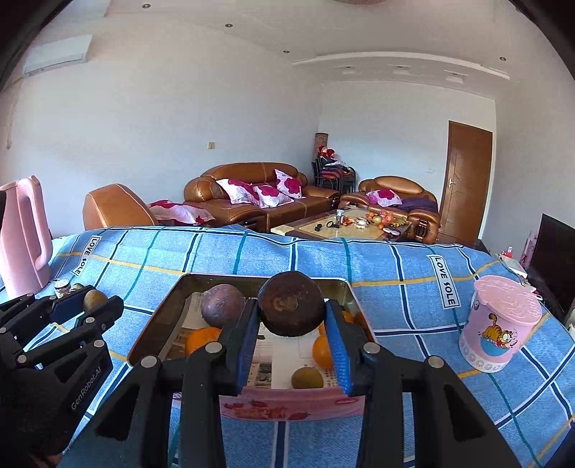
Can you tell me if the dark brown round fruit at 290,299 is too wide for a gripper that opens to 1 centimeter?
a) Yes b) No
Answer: a
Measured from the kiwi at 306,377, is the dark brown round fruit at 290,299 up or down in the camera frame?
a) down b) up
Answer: b
